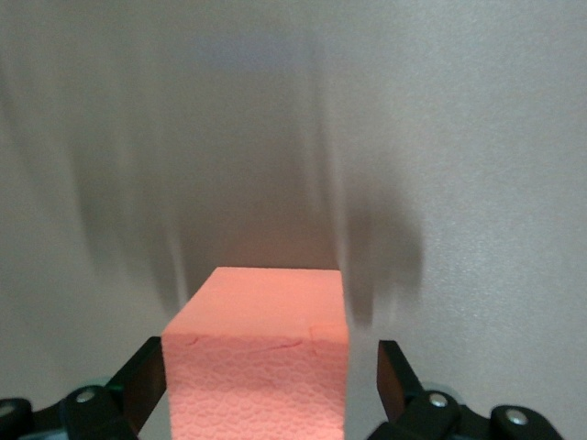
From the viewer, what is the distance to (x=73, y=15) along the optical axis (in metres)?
0.158

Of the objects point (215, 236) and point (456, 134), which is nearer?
point (456, 134)

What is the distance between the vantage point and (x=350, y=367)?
0.567 feet

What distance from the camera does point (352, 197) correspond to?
154 mm

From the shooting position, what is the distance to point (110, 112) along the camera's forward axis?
6.51 inches

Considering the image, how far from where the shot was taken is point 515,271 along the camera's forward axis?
0.149 meters

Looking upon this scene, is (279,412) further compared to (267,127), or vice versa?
(267,127)

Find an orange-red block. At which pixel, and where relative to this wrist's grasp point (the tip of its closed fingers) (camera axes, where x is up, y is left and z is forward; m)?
(261, 354), offset (0.022, 0.000, -0.055)

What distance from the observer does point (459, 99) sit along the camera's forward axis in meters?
0.138

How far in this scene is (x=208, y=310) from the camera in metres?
0.125

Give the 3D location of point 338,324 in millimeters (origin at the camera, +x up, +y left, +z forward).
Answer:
(-32, -14, 113)

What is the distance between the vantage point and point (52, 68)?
6.52 inches

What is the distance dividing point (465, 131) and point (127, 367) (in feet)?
0.505

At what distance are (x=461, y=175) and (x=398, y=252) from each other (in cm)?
4.1

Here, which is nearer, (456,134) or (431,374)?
(456,134)

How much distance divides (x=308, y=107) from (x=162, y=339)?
0.343 feet

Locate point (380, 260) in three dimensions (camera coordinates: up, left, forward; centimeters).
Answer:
(-1.6, -3.7, 15.9)

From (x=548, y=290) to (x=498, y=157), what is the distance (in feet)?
0.199
